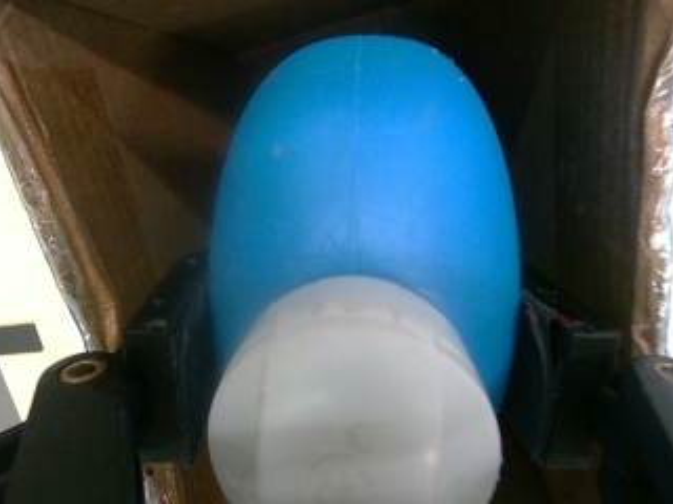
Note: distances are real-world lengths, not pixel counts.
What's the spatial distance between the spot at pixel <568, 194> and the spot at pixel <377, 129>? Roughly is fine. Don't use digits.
four centimetres

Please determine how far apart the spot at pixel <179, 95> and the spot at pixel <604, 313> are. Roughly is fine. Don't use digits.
twelve centimetres

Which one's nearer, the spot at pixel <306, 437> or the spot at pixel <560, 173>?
the spot at pixel <306, 437>

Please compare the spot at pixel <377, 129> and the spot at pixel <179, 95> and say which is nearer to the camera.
the spot at pixel <377, 129>

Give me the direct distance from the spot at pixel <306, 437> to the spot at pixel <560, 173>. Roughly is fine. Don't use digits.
seven centimetres

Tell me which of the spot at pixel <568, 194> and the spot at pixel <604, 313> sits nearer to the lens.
the spot at pixel <604, 313>

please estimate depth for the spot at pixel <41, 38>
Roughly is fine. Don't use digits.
eight centimetres

